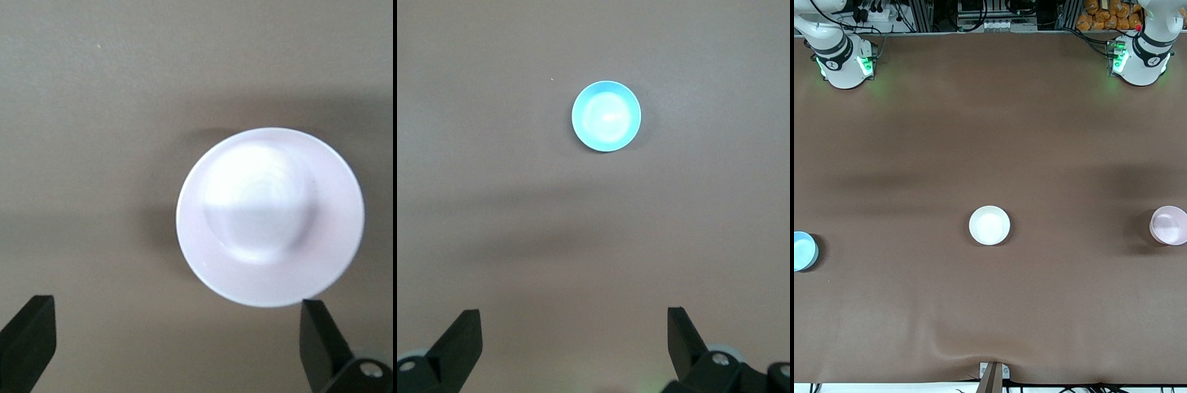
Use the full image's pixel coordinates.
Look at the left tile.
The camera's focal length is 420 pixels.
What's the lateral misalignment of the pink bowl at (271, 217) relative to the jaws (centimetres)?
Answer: My estimate is 6.0 cm to the right.
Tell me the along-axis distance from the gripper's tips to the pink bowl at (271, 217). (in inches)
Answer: The pink bowl at (271, 217): 5.8 in.
